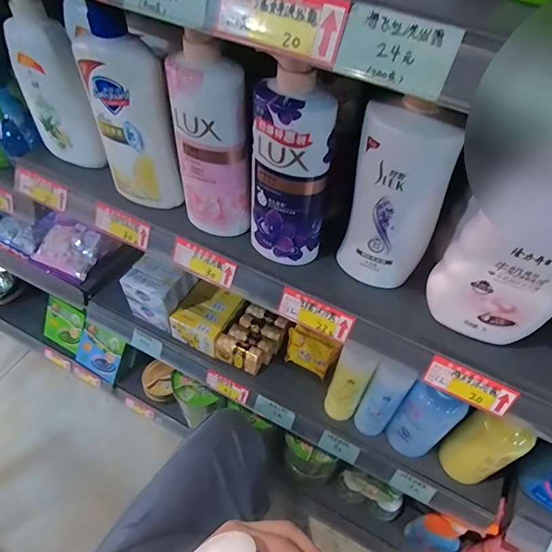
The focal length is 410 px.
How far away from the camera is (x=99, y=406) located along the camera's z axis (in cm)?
118.7

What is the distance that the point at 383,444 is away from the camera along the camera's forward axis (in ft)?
2.300

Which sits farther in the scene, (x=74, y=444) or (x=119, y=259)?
(x=74, y=444)

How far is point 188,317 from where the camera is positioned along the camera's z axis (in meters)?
0.805

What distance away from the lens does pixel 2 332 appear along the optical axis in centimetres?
131.1

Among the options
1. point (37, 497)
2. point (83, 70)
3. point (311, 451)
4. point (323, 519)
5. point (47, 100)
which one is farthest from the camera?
point (37, 497)

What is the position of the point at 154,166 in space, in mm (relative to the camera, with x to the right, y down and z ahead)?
(-151, -135, 530)

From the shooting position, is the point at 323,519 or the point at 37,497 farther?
the point at 37,497

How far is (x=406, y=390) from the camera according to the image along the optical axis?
607 millimetres

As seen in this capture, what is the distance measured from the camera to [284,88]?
38.5 centimetres

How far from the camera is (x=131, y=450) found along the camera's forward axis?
3.804 ft

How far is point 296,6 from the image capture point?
11.24 inches

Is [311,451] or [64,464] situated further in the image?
[64,464]

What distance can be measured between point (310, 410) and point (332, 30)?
0.629m

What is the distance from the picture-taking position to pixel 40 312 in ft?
4.224

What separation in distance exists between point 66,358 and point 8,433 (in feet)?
0.877

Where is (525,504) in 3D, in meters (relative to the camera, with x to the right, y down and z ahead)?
(0.390, 0.358, 0.600)

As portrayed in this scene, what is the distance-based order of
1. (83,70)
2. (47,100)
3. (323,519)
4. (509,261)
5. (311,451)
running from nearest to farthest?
(509,261) → (83,70) → (47,100) → (311,451) → (323,519)

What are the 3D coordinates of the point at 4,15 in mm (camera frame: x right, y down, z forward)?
(-338, -324, 553)

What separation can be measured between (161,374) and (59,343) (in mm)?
341

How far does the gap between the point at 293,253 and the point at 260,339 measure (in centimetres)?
32.3

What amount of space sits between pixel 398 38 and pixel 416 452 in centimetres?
63.8

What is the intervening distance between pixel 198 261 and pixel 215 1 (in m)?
0.302
